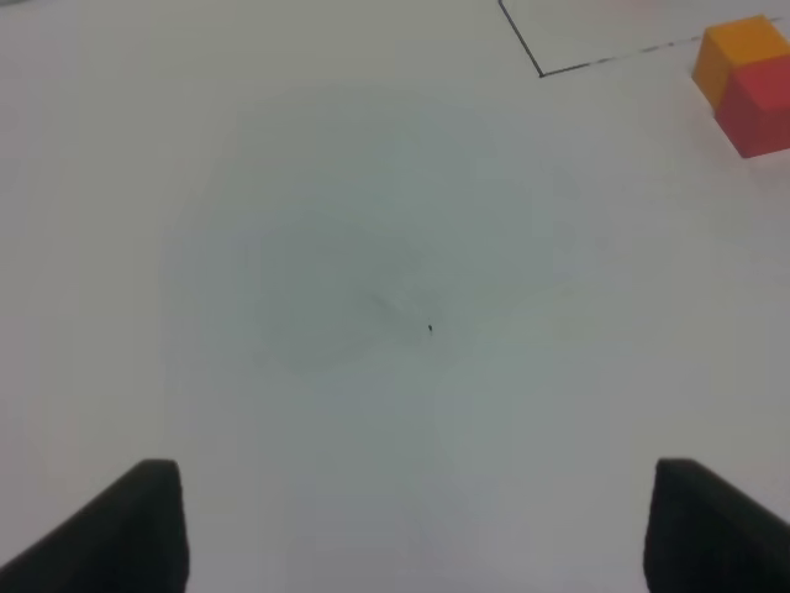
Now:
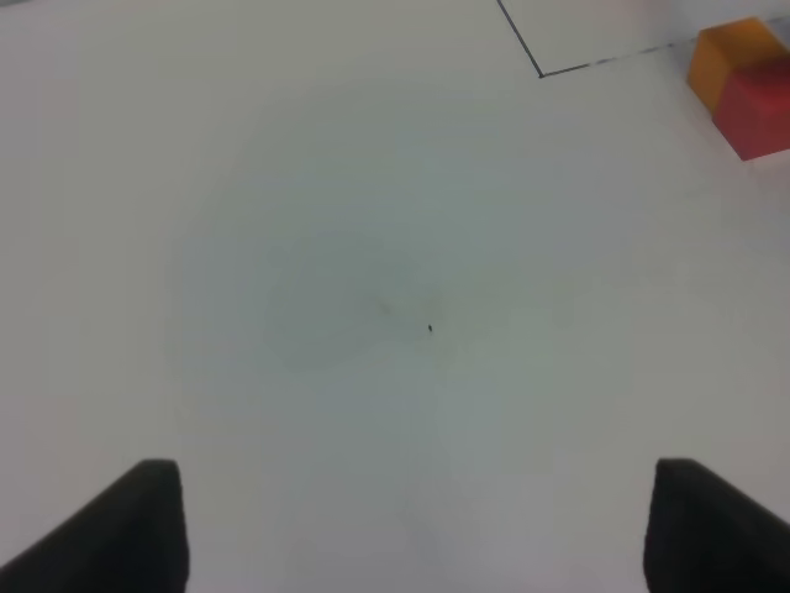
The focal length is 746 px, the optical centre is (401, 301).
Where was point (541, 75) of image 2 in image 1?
[541, 75]
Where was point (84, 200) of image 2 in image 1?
[85, 201]
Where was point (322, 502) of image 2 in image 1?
[322, 503]
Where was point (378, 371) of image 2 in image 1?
[378, 371]
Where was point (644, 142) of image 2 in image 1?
[647, 141]
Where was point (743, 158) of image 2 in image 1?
[744, 156]
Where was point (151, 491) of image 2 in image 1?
on the gripper
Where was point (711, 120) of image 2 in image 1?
[714, 119]
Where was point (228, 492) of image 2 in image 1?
[227, 493]
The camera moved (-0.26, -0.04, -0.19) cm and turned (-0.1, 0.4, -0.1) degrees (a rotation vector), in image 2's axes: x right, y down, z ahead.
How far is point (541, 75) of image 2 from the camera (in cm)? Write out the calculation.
Same point in image 1: (541, 75)
Lens distortion: small
With the camera's turn undone = (541, 75) rotated by (0.1, -0.4, 0.1) degrees = (536, 74)
Disparity in x = 536 - 541 = -5 px, too small to triangulate
Estimated depth ~ 53.4 cm
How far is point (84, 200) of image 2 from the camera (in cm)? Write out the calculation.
Same point in image 1: (85, 201)
Lens distortion: small
With the camera's turn undone = (85, 201) rotated by (0.1, -0.4, 0.1) degrees = (79, 199)
Disparity in x = 79 - 84 = -5 px, too small to triangulate
Estimated depth ~ 48.8 cm
